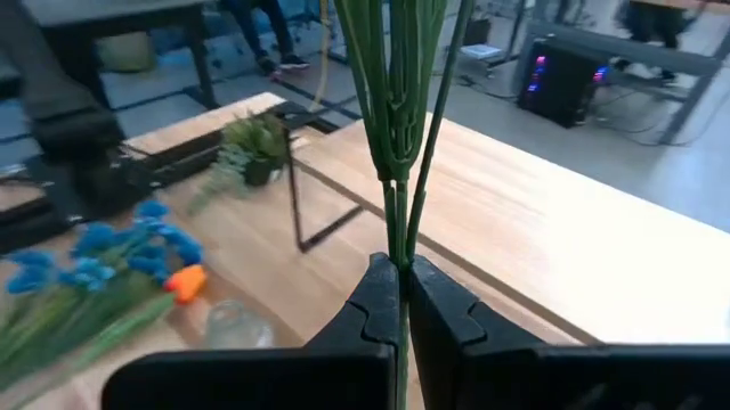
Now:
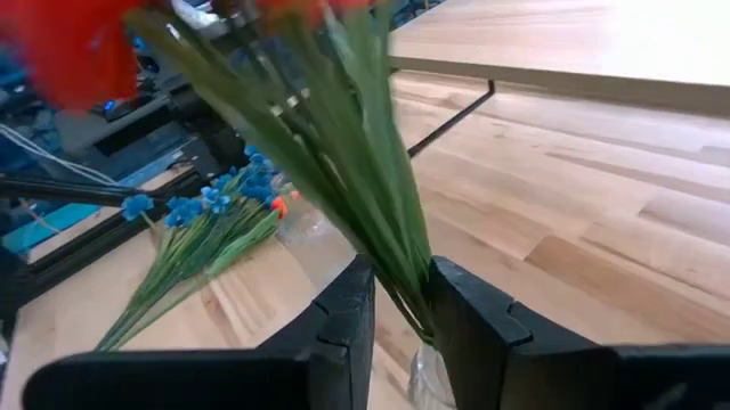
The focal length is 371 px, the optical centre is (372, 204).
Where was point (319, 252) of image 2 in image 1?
hidden
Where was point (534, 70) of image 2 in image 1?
[458, 257]
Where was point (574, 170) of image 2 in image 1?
hidden
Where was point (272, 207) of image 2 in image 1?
[167, 287]
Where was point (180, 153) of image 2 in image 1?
[21, 167]
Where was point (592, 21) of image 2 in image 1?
[496, 209]
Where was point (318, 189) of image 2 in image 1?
moved
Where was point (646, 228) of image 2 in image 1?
hidden
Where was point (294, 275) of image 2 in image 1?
hidden
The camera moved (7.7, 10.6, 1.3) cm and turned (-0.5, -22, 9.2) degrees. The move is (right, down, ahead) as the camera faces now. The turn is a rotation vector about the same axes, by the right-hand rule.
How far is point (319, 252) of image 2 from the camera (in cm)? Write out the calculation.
Same point in image 1: hidden, so can't triangulate
Depth ≈ 39.7 cm
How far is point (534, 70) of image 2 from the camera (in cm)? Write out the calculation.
Same point in image 1: (458, 257)
Lens distortion: small
Corrected for the turn = (458, 257) rotated by (0.5, 22, -9.2) degrees = (641, 233)
Shift in y = 233 − 70 = 163 px
Pixels from centre = 233 − 204 = 29 px
Depth = (focal length × move down − pixels from centre × move ahead) / shift = (371 × 10.6 − 29 × 1.3) / 163 = (3932.6 − 37.7) / 163 = 3894.9 / 163 = 23.9 cm
